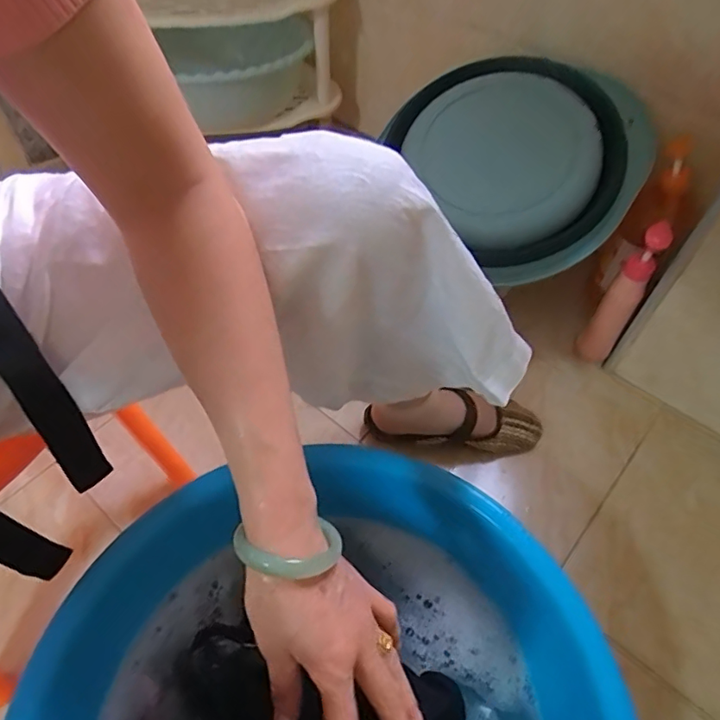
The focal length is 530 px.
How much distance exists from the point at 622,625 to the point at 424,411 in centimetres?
33.0

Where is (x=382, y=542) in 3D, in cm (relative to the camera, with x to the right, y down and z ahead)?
(2.6, 20.8, 61.1)

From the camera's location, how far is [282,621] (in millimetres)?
315

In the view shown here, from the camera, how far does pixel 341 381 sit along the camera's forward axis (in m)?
0.474

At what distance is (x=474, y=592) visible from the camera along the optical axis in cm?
57.6

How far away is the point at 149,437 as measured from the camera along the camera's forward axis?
630 millimetres

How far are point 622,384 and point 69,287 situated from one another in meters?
0.753

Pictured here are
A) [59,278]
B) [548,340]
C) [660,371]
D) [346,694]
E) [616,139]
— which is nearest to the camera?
[346,694]

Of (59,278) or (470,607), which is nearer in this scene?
(59,278)

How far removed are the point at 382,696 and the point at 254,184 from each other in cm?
33.4

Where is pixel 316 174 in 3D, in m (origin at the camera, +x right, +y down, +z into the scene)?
(-0.028, -0.116, 0.335)

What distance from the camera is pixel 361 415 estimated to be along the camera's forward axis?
77.2cm

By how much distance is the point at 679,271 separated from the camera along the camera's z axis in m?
0.685

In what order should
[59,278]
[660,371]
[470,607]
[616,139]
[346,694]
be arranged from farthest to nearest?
1. [660,371]
2. [616,139]
3. [470,607]
4. [59,278]
5. [346,694]

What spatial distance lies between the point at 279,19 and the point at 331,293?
903mm

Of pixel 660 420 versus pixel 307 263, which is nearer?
pixel 307 263

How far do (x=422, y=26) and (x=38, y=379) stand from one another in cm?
84.5

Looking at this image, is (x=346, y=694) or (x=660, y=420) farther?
(x=660, y=420)

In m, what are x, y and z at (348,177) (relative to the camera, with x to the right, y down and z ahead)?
(-0.008, -0.114, 0.333)

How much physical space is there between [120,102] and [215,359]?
13.7 centimetres

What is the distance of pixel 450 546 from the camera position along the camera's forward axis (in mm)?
583

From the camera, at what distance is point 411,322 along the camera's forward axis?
447 millimetres

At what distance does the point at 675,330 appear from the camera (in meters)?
0.727
